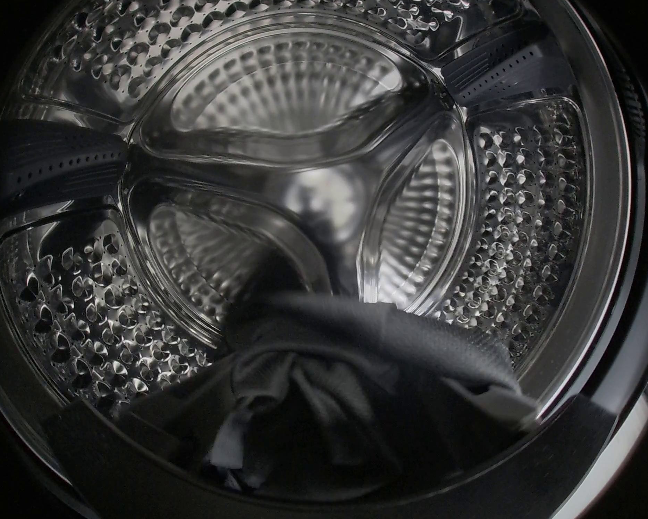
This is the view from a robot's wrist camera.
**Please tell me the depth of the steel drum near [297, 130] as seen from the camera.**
~6.3 inches.

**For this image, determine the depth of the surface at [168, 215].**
~6.9 inches.

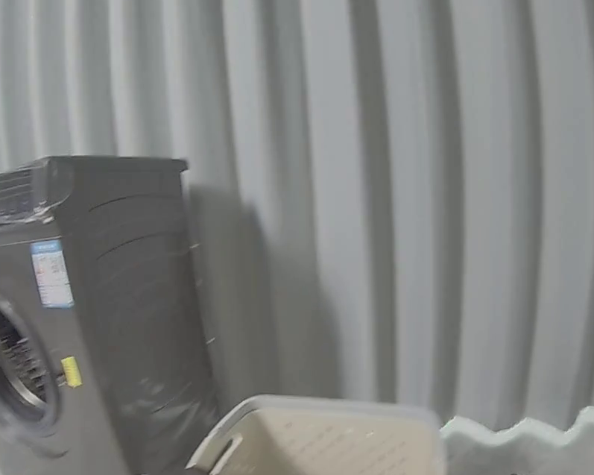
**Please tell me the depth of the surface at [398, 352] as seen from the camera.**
~40.8 inches.

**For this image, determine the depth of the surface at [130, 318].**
~27.5 inches.

